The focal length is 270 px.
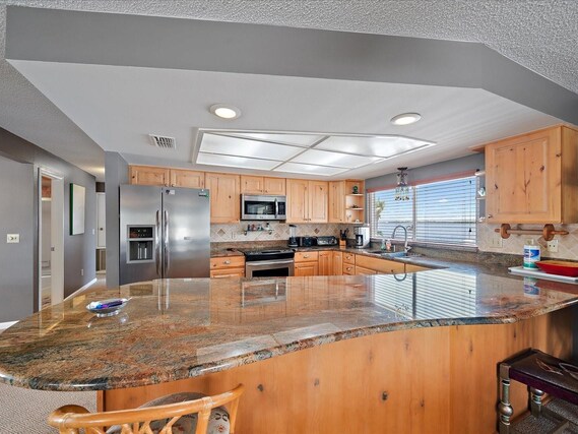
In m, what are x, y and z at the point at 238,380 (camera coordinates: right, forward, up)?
(-0.21, 1.14, -0.68)

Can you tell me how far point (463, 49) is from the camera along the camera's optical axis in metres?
1.43

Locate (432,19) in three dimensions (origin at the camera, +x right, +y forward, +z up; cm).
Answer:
(69, 127, 95)

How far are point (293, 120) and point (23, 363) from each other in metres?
1.81

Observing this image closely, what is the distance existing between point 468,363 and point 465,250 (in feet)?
6.19

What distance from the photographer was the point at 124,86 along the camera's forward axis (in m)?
1.55

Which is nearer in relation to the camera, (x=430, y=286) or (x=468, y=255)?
(x=430, y=286)

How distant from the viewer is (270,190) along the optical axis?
453 cm

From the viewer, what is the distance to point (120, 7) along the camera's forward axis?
1264mm

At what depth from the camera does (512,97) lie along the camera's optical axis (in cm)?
160

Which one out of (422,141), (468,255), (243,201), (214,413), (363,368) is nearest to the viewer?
(214,413)

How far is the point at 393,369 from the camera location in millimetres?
1284

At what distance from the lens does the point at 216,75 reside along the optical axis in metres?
1.41

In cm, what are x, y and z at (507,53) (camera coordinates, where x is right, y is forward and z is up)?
(128, 152, 95)

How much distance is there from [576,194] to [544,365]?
146 cm

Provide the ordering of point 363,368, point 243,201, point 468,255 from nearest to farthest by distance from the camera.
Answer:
point 363,368 < point 468,255 < point 243,201

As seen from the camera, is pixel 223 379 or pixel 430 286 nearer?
pixel 223 379

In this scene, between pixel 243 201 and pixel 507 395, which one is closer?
pixel 507 395

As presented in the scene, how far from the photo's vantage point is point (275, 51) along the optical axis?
1363 mm

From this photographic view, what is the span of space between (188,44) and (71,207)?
476 cm

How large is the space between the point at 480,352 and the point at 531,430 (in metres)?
0.79

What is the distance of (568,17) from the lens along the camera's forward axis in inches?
49.1

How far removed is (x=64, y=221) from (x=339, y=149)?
4.58 meters
